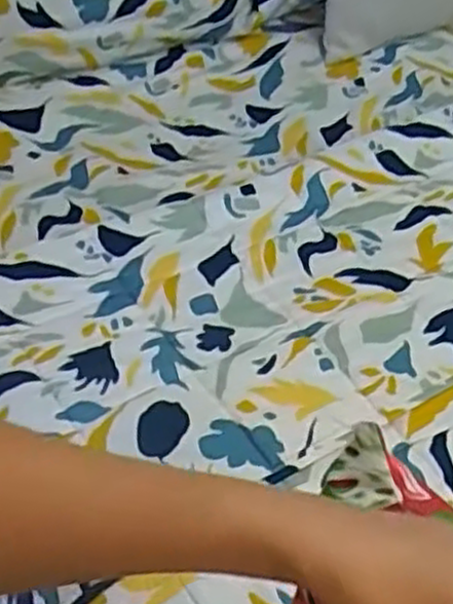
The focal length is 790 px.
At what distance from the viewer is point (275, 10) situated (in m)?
1.319

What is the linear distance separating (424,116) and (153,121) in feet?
1.308

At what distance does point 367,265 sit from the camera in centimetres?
98.3

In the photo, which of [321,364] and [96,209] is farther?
[96,209]

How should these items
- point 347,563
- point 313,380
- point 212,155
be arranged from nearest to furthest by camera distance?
point 347,563
point 313,380
point 212,155

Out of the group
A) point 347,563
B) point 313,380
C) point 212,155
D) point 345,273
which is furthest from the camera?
point 212,155

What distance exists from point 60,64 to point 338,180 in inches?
18.35

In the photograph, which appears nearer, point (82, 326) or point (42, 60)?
point (82, 326)

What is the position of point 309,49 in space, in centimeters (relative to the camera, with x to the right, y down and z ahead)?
(13.8, -41.3, 130.9)

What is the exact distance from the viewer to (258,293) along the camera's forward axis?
951mm

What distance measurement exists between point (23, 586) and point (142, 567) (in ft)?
0.169

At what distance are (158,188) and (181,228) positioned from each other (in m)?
0.095

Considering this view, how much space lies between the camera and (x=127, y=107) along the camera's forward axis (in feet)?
3.993

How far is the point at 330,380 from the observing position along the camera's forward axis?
2.823ft

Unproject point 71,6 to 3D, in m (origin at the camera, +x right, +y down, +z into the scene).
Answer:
(-0.217, -0.416, 1.154)

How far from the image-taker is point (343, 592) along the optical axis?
0.320 metres

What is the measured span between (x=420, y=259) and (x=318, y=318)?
0.171m

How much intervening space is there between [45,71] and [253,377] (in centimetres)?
63.5

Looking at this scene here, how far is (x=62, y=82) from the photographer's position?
4.059 feet

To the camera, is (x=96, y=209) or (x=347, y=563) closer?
(x=347, y=563)

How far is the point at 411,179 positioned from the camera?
1082 mm

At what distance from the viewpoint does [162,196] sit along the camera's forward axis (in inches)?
41.77

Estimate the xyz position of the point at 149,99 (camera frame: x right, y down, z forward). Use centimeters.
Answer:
(-11.6, -30.9, 123.2)
